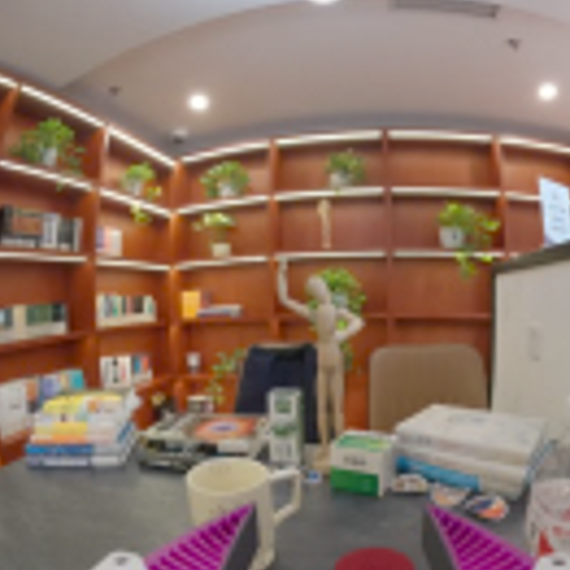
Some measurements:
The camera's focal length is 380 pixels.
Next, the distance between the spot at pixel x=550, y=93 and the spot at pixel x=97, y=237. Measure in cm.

282.6 centimetres.

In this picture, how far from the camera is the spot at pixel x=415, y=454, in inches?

20.9 inches.

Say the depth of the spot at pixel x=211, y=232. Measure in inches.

108.2 inches.

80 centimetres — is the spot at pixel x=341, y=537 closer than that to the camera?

Yes.

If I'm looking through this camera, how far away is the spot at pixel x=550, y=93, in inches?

67.0 inches.

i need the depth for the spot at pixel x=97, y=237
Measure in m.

2.000 metres.

